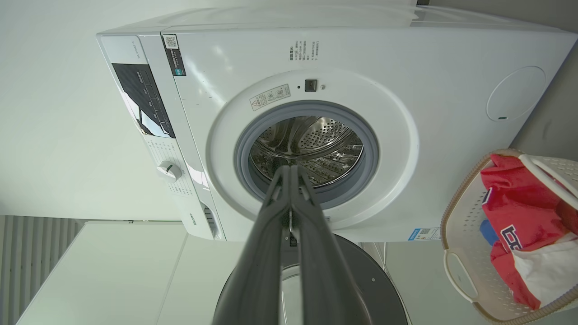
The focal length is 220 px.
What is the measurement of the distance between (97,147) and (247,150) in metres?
0.923

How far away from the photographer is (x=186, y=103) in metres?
0.429

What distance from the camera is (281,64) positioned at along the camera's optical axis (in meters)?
0.377

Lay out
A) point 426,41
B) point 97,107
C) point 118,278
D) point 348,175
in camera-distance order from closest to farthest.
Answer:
point 426,41
point 348,175
point 97,107
point 118,278

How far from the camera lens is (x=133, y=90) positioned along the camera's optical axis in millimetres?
429

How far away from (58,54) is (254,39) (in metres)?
0.884

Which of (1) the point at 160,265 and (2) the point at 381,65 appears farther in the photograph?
(1) the point at 160,265

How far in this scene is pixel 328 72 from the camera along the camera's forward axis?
1.317 ft

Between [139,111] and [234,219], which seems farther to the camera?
[234,219]

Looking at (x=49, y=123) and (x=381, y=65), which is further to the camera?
(x=49, y=123)

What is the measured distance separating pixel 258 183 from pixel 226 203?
106 mm

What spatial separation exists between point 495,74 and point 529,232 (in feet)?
0.920

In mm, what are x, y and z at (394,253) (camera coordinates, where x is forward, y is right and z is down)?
(1150, 560, 490)

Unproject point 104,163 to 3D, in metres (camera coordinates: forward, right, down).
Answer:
(1.056, -0.879, 0.016)

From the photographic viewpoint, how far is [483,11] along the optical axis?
0.567 m

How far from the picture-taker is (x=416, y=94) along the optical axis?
408 millimetres

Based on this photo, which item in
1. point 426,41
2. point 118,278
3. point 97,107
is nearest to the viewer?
point 426,41

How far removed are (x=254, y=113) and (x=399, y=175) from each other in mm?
384

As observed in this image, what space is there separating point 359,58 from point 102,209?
1.552 m

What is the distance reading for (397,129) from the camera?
1.552ft

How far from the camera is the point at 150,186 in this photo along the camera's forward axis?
115.1 centimetres

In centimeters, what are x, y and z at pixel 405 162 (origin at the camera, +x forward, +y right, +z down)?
(52.7, 28.2, 0.5)

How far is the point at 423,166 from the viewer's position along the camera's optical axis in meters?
0.516
